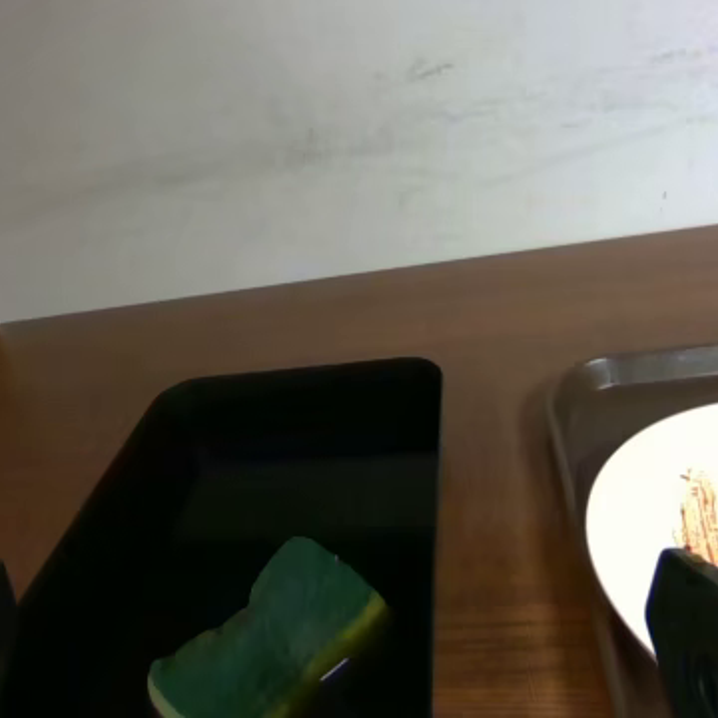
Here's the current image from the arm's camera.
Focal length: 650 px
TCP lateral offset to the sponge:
Left: 3 cm.
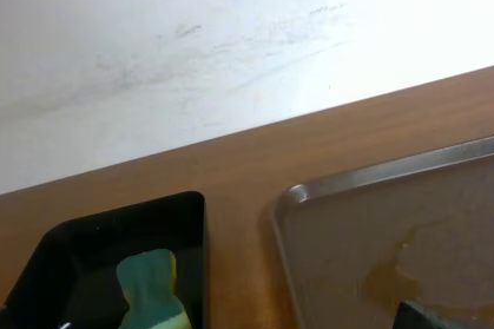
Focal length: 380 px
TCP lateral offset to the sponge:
Left: 4 cm.
